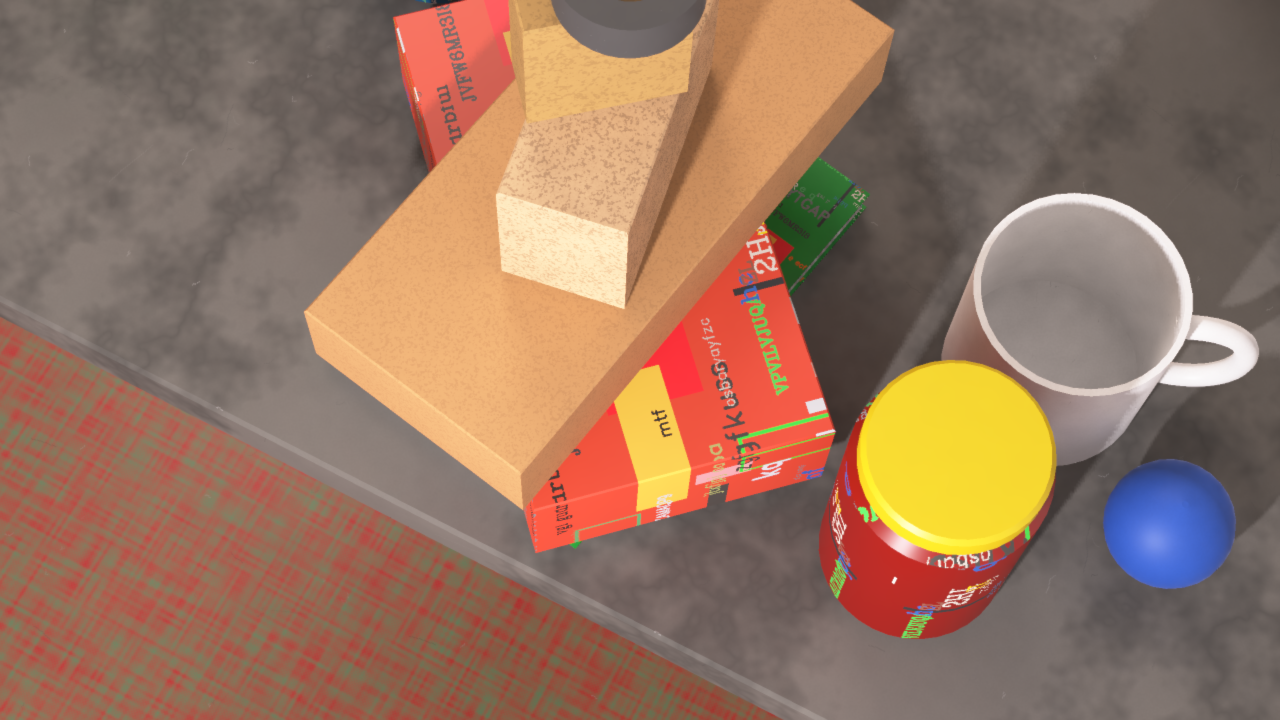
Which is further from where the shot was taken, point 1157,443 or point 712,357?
point 1157,443

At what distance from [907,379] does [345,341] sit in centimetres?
21.4

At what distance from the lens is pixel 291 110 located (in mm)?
1041

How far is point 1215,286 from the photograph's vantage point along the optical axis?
102.1 cm

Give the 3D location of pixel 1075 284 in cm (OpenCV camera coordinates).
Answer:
(19.3, -3.3, 101.1)

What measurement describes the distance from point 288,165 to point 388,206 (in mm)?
50

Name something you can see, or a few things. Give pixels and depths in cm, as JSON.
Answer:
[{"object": "box", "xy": [557, 348], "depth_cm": 87.4}, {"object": "mug", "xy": [1087, 317], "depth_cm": 100.9}]

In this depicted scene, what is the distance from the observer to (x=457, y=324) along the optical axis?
0.876 m

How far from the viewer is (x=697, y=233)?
0.893m

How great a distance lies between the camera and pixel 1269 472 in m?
0.990

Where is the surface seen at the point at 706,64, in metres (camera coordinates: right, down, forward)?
(0.026, -0.116, 0.897)

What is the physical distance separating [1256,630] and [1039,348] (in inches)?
5.97

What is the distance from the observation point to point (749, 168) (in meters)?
0.903

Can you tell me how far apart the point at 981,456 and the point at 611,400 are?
15.3 cm

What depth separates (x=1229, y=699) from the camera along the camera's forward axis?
0.953m

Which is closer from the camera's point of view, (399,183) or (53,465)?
(399,183)

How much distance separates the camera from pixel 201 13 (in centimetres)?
105.8
